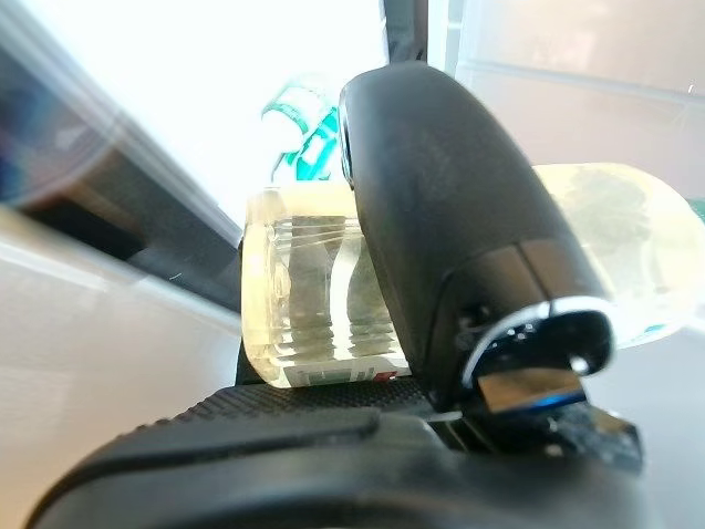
Operator: Compute the depth of point <462, 54> in camera coordinates. Report lengths in mm.
Robot: About 431 mm.
Operator: I'd like to know the distance between point <521, 43> and point <693, 68>. Report lengths in mm.
Robot: About 159 mm.
Operator: Do you think point <481, 81> or point <693, 68> is closer to the camera?
Robot: Point <693, 68>.
Operator: Depth reading at point <521, 43>, in mm?
Robot: About 378 mm.
